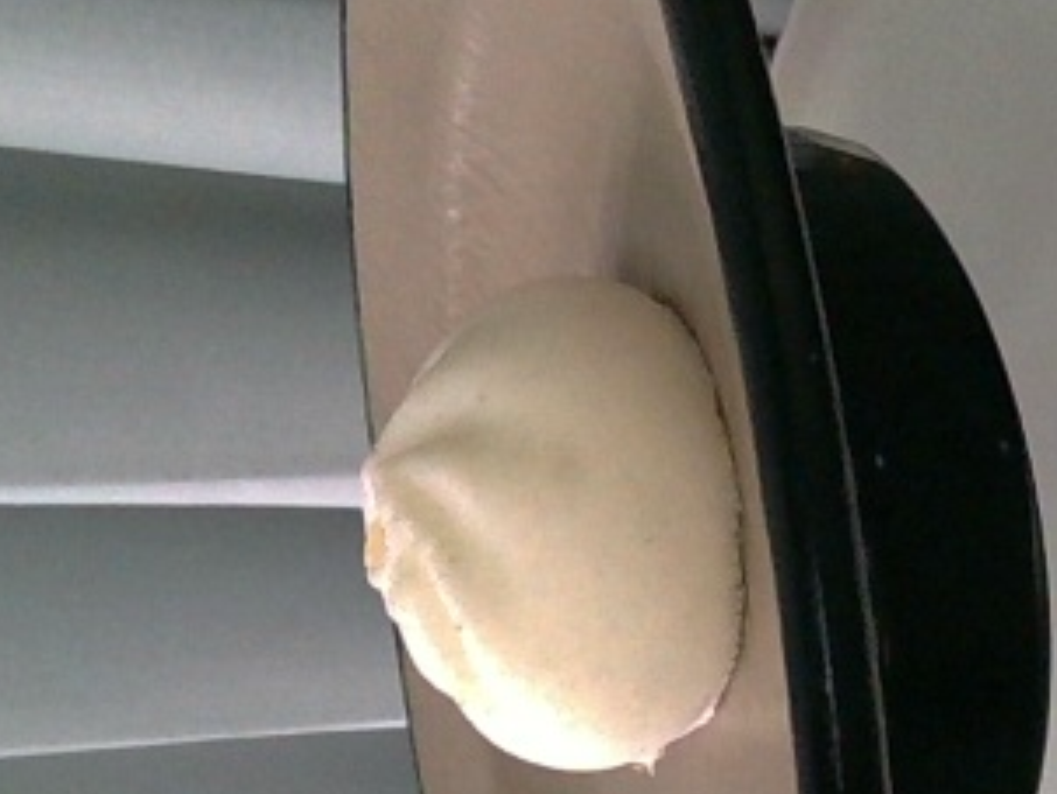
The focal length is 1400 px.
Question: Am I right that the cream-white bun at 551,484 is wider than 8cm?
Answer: No.

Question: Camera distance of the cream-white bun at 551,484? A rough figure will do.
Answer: 14cm.

